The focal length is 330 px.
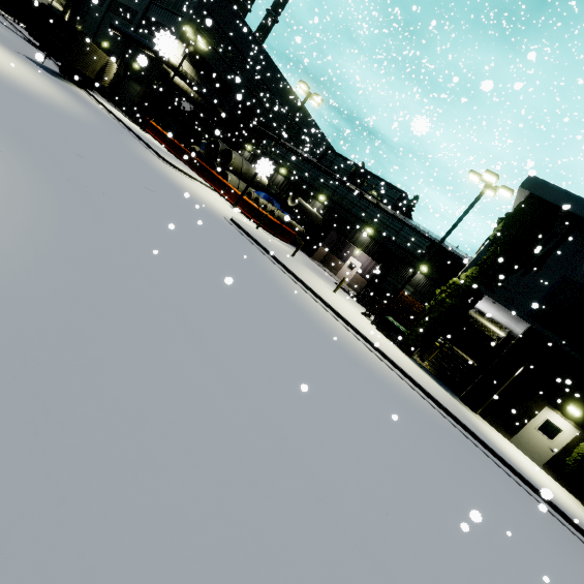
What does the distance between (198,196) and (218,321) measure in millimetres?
15546

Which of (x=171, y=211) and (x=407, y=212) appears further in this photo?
(x=407, y=212)

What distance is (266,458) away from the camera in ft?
14.1

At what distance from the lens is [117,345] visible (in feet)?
14.0

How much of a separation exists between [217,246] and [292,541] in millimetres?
10513

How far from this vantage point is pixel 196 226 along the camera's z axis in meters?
13.2

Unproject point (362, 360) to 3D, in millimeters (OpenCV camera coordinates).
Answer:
(2557, 2490, 12067)

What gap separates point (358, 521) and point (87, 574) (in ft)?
11.1

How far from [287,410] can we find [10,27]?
56334mm

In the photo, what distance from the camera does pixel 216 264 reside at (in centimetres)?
1049

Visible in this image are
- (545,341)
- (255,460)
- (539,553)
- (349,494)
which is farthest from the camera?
(545,341)

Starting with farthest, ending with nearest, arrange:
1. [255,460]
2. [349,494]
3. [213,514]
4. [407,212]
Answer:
[407,212] → [349,494] → [255,460] → [213,514]

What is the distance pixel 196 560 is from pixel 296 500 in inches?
62.4

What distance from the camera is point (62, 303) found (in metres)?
4.31

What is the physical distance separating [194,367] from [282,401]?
1.74 m

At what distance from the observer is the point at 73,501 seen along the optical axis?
2501 mm

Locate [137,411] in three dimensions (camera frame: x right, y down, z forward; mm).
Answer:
(-1698, 1320, 3605)

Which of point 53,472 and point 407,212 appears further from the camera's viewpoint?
point 407,212

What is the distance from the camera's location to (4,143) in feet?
25.3

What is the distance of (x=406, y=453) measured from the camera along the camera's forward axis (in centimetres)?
747

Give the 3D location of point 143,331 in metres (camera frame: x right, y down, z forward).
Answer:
(-2.24, 0.59, 4.93)

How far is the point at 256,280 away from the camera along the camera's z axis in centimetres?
1202
